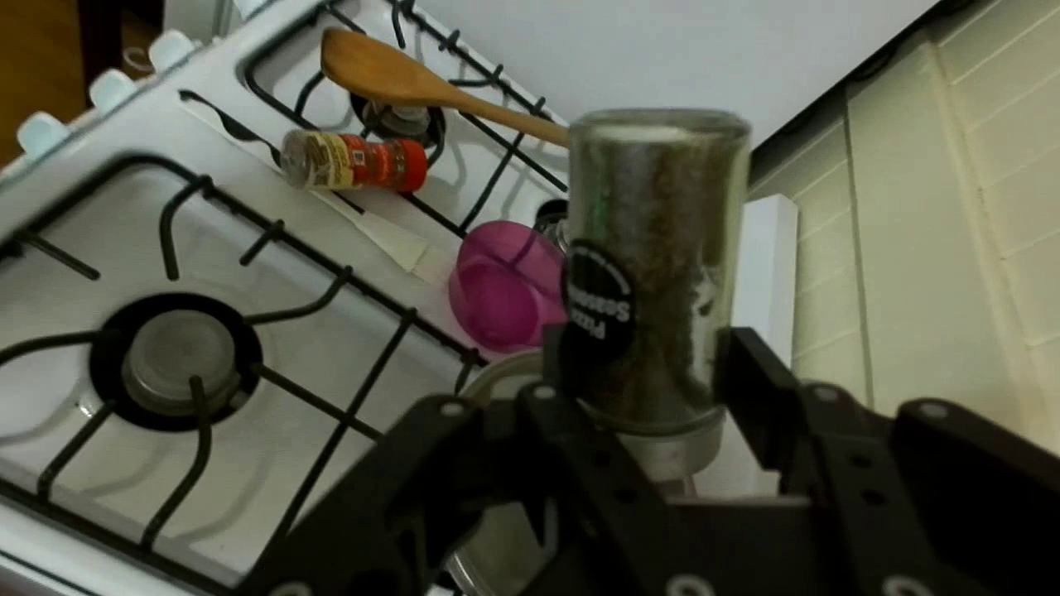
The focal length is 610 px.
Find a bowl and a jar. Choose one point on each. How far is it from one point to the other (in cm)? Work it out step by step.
Bowl: at (497, 366), depth ≈ 38.2 cm
Jar: at (654, 240), depth ≈ 13.3 cm
Offset in the image plane ≈ 7.4 cm
Depth offset = 38.2 − 13.3 = 24.9 cm
Distance = √(offset in the image plane² + depth offset²) = √(7.4² + 24.9²) = 26.0 cm
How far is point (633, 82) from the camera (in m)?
0.711
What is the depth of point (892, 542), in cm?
7.7
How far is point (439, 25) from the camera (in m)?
0.683
